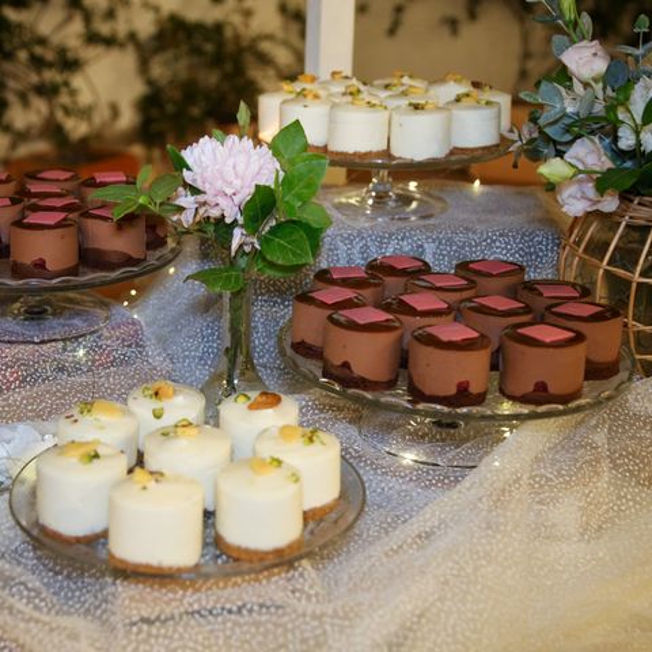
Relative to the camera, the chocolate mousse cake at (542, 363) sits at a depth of 4.5 ft.
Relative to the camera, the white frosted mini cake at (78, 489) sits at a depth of 4.0 ft.
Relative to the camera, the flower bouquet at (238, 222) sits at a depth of 4.6 ft.
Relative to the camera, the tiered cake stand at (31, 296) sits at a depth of 5.5 ft.
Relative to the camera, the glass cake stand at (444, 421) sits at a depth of 4.9 ft.
